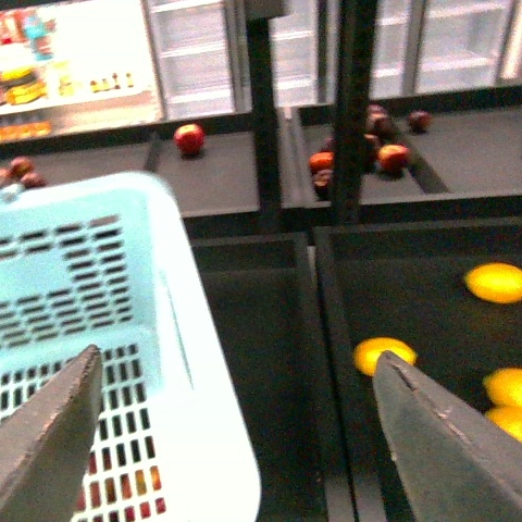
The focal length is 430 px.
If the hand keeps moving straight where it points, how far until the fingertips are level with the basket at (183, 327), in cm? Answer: 13.8 centimeters
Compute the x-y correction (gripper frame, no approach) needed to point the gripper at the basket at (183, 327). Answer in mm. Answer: 21 millimeters left and 98 millimeters down
